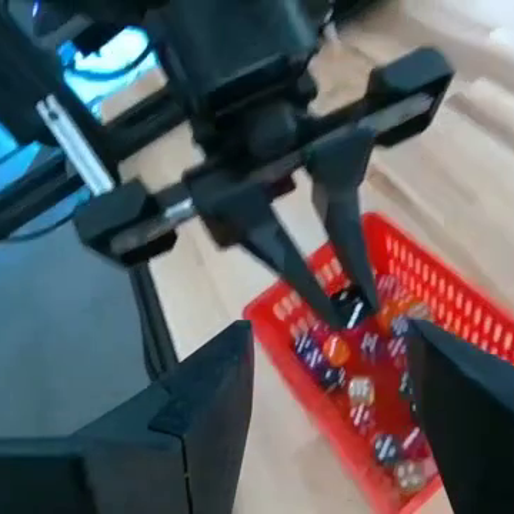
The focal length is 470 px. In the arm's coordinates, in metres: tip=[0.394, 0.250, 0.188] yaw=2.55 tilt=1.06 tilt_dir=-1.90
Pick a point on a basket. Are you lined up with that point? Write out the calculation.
Basket: at (473, 319)
Going straight down, the gripper lands at: (467, 487)
Offset right in the picture ≈ 0.026 m
Offset up in the picture ≈ 0.081 m
Picture right, in the arm's axes = (cos(yaw), sin(yaw)) = (cos(2.55), sin(2.55)) = (-0.830, 0.558)
Picture up, in the arm's axes = (-sin(yaw), cos(yaw)) = (-0.558, -0.830)
Move = offset right · picture right + offset up · picture up = 0.026 · (-0.830, 0.558) + 0.081 · (-0.558, -0.830) = (-0.067, -0.053) m
Target = tip + move = (0.394, 0.250) + (-0.067, -0.053) = (0.327, 0.197) m
Length of the move = √((-0.067)² + (-0.053)²) = 0.085 m
Lined up (within 0.02 m)? 0.085 ≥ 0.02, so no
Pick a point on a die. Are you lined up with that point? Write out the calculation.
Die: at (361, 391)
Going straight down, the gripper lands at: (467, 487)
Offset right in the picture ≈ -0.050 m
Offset up in the picture ≈ 0.057 m
Picture right, in the arm's axes = (cos(yaw), sin(yaw)) = (cos(2.55), sin(2.55)) = (-0.830, 0.558)
Picture up, in the arm's axes = (-sin(yaw), cos(yaw)) = (-0.558, -0.830)
Move = offset right · picture right + offset up · picture up = -0.050 · (-0.830, 0.558) + 0.057 · (-0.558, -0.830) = (0.010, -0.075) m
Target = tip + move = (0.394, 0.250) + (0.010, -0.075) = (0.404, 0.175) m
Length of the move = √(0.010² + (-0.075)²) = 0.076 m
Lined up (within 0.02 m)? 0.076 ≥ 0.02, so no
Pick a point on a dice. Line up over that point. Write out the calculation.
Dice: at (387, 450)
Going straight down, the gripper lands at: (467, 487)
Offset right in the picture ≈ -0.039 m
Offset up in the picture ≈ 0.021 m
Picture right, in the arm's axes = (cos(yaw), sin(yaw)) = (cos(2.55), sin(2.55)) = (-0.830, 0.558)
Picture up, in the arm's axes = (-sin(yaw), cos(yaw)) = (-0.558, -0.830)
Move = offset right · picture right + offset up · picture up = -0.039 · (-0.830, 0.558) + 0.021 · (-0.558, -0.830) = (0.021, -0.039) m
Target = tip + move = (0.394, 0.250) + (0.021, -0.039) = (0.415, 0.211) m
Length of the move = √(0.021² + (-0.039)²) = 0.044 m
Lined up before the move (within 0.02 m)? 0.044 ≥ 0.02, so no
